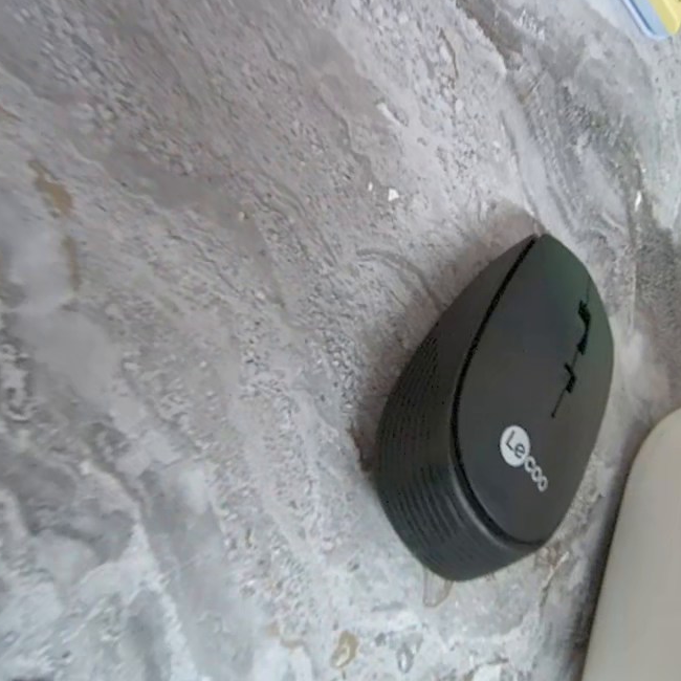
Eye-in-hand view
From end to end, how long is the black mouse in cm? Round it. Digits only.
9
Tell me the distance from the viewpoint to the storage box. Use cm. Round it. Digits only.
21
